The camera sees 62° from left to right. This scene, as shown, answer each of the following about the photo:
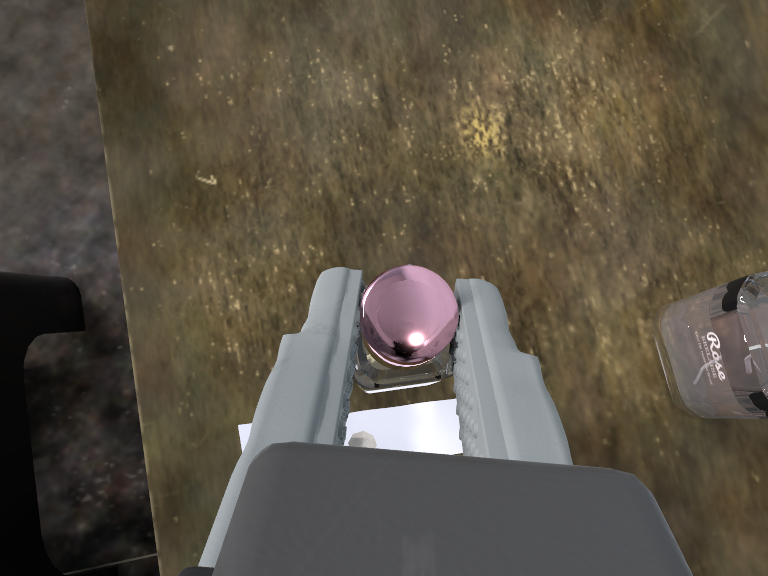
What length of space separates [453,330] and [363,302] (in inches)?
0.86

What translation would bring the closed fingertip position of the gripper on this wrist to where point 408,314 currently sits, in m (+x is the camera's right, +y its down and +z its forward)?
(0.000, 0.002, -0.022)

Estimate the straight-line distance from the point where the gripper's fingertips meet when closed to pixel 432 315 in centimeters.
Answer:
2.3

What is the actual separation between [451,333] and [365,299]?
21mm

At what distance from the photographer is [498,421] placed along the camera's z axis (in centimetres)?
10.9

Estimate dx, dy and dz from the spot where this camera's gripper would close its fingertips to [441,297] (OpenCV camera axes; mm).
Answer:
(7, -2, -21)

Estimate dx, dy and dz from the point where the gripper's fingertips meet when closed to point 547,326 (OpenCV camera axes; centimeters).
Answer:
(6.6, 1.3, 11.1)

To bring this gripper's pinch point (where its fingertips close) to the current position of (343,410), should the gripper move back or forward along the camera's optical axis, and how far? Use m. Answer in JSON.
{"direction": "back", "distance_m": 0.048}

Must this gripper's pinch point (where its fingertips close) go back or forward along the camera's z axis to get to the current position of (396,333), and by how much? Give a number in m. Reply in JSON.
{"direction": "back", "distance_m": 0.023}

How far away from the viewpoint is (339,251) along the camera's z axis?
0.285 meters

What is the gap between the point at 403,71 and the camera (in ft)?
0.990

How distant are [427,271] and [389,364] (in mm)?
28

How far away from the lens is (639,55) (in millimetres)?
305

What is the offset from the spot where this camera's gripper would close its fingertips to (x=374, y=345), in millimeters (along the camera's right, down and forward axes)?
(-8, 9, -22)

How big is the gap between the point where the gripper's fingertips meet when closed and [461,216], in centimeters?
12.9

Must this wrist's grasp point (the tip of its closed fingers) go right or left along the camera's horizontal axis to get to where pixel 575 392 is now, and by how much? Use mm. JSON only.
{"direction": "right", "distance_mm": 76}

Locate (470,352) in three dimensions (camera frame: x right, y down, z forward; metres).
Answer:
(0.018, 0.013, 0.130)

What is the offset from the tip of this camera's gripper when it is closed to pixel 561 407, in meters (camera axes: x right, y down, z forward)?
(0.070, 0.047, 0.105)

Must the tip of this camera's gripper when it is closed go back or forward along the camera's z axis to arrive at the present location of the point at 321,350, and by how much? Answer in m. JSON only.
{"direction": "back", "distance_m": 0.044}

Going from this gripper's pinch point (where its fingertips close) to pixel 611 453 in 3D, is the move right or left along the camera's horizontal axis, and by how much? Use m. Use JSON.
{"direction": "right", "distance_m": 0.090}
